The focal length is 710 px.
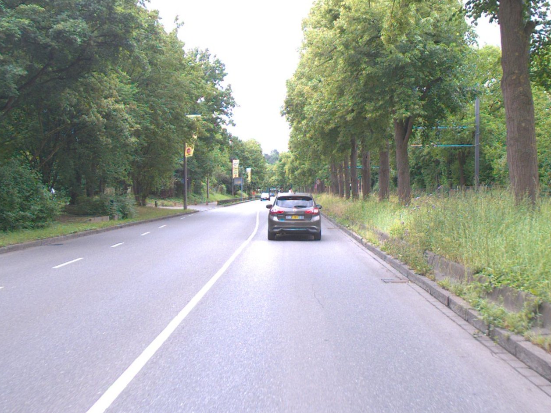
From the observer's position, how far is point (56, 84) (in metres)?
27.9

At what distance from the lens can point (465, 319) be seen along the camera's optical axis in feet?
28.5

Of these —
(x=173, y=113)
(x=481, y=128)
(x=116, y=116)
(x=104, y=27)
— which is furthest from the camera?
(x=481, y=128)

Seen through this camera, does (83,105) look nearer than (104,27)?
No

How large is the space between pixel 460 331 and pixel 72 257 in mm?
12571

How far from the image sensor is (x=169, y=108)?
45242 mm

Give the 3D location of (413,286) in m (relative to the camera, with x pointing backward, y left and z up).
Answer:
(-11.74, -2.30, -1.28)

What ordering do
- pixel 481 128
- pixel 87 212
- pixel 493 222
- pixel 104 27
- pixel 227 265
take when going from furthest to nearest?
pixel 481 128 → pixel 87 212 → pixel 104 27 → pixel 227 265 → pixel 493 222

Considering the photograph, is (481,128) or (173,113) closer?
(173,113)

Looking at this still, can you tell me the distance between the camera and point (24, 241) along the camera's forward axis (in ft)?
72.1

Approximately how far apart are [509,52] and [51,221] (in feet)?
66.5

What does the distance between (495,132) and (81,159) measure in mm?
44782

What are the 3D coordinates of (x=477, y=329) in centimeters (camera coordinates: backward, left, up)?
(-798, -230, -134)

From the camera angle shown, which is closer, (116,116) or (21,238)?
(21,238)

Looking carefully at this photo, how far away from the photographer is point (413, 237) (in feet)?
51.8

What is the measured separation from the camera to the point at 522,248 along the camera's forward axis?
9.37 meters

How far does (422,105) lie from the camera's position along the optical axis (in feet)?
86.8

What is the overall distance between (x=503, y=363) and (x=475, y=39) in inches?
930

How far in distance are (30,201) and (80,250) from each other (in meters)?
8.60

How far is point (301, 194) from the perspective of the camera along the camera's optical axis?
76.6 ft

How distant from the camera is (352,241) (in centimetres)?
2340

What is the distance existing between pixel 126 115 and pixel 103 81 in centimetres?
678

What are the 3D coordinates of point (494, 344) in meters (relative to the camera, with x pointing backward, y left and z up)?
(-7.21, -2.25, -1.35)
